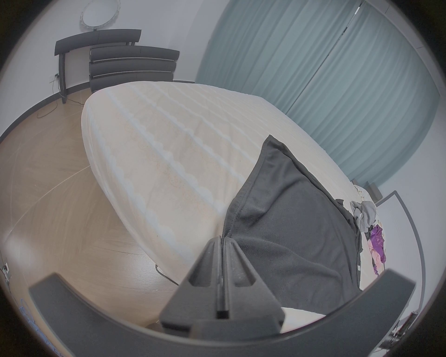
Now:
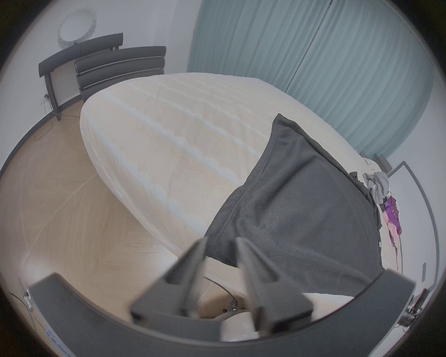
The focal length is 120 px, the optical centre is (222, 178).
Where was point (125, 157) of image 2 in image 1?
[115, 163]
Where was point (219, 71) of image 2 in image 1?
[225, 83]
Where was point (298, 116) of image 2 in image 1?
[291, 138]
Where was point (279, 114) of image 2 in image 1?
[270, 136]
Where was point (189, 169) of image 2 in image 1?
[169, 184]
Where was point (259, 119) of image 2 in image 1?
[250, 140]
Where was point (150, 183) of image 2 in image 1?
[133, 191]
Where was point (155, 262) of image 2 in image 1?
[133, 263]
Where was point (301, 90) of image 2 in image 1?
[303, 112]
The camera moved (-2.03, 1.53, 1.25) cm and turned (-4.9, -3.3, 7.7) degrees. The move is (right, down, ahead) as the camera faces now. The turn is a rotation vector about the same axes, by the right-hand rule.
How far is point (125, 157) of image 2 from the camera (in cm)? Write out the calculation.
Match in image 1: (115, 163)
Lens distortion: too large to triangulate
Estimated depth ≈ 13.7 cm
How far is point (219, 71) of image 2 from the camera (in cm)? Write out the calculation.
Match in image 1: (225, 83)
Lens distortion: too large to triangulate
Estimated depth ≈ 140.6 cm
